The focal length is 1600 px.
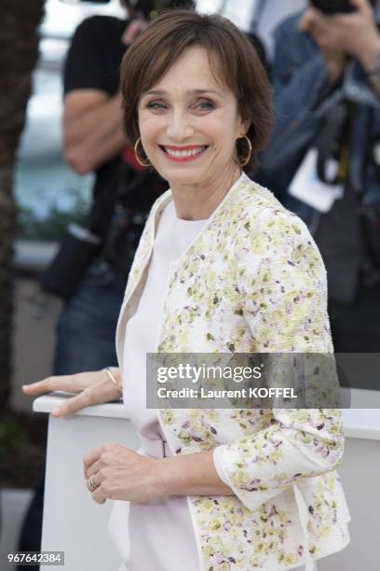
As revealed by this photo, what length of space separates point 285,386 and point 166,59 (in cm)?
63

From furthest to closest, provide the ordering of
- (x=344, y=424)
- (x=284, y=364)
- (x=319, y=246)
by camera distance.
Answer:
(x=319, y=246), (x=344, y=424), (x=284, y=364)

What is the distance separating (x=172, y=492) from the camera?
8.61 ft

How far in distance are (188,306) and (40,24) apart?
485 cm

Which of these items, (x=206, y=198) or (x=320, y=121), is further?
(x=320, y=121)

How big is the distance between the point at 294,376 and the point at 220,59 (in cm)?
60

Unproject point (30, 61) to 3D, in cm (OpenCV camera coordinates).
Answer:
(-73, -103, 732)

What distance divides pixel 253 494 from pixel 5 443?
5.33 metres

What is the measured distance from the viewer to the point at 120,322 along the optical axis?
314cm

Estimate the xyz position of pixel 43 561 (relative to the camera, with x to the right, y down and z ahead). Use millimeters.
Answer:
(-312, 584, 3396)

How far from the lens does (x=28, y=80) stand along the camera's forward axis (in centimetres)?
737

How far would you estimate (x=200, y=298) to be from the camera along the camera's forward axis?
8.75 ft

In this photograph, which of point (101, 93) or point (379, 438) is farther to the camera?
point (101, 93)

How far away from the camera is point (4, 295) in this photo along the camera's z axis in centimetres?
753

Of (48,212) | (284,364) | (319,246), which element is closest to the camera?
(284,364)

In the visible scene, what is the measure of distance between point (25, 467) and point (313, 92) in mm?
3200

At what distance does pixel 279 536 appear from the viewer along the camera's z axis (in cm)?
265

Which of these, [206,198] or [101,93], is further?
[101,93]

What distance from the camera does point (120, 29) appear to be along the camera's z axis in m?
5.38

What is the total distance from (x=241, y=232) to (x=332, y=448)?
39 centimetres

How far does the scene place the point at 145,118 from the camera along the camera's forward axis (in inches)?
113

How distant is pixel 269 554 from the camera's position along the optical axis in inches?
103

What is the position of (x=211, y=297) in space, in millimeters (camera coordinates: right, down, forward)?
(36, 19, 2634)
